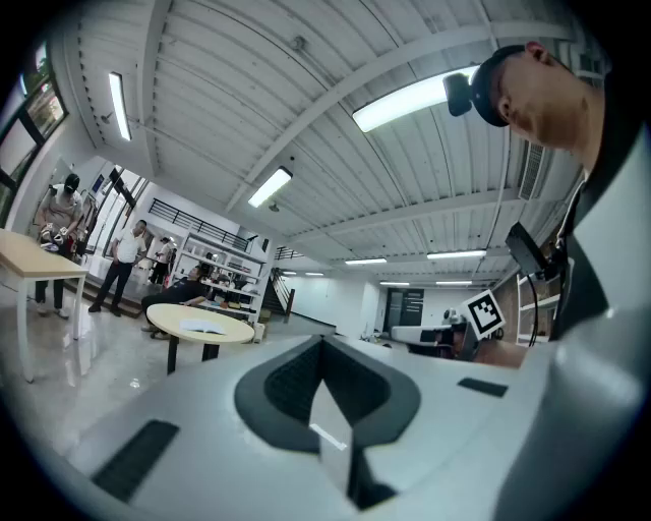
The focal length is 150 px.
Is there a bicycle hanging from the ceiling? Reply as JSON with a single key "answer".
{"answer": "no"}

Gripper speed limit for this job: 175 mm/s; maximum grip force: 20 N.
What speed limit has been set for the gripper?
The gripper speed limit is 175 mm/s.

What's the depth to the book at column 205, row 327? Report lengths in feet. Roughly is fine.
roughly 3 feet

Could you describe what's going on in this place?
This is a bright indoor workspace with a white ribbed ceiling, long strip lights and a shiny floor. A person in a dark cap is close to the camera on the right, while several other people stand or sit near tables and white shelves on the left. Dark gripper parts fill the lower middle of the view.

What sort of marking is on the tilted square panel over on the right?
A black-and-white blocky marker pattern

